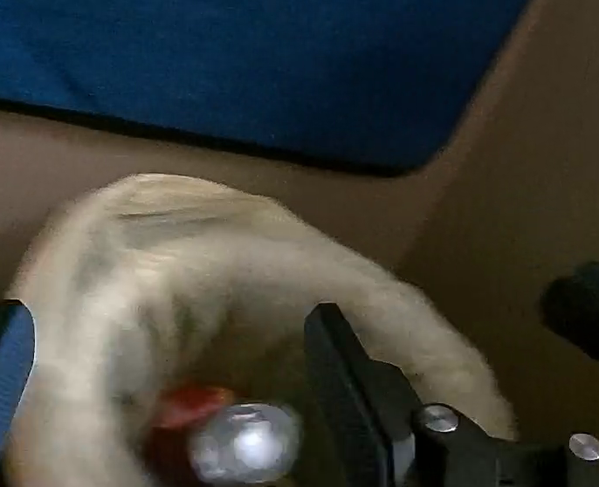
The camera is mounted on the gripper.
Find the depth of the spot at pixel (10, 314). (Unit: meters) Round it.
0.10 meters

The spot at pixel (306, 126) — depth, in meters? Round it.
0.29 meters

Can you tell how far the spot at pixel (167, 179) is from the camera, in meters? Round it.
0.26 meters

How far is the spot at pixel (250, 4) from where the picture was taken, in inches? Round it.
9 inches

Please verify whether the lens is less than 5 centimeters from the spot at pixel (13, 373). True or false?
false

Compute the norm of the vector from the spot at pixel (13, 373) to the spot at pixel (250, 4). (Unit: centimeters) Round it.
18 centimeters

